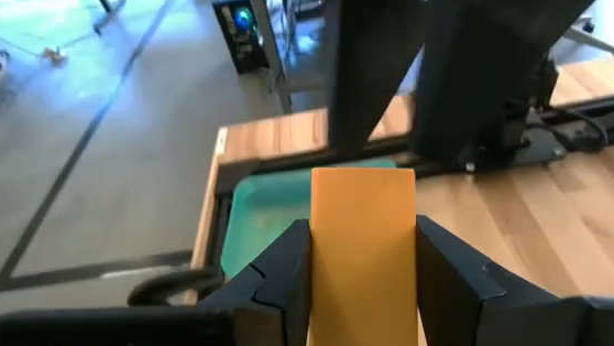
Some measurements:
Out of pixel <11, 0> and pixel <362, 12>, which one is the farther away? Pixel <11, 0>.
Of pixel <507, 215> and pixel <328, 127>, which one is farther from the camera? Pixel <507, 215>.
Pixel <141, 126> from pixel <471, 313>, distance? Roughly 2.482 metres.
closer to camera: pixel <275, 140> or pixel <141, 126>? Pixel <275, 140>.
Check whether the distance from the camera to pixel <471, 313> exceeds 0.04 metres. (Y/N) Y.
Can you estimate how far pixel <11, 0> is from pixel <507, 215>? Roughly 5.472 metres.
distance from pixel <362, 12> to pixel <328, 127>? Roughly 0.041 metres.
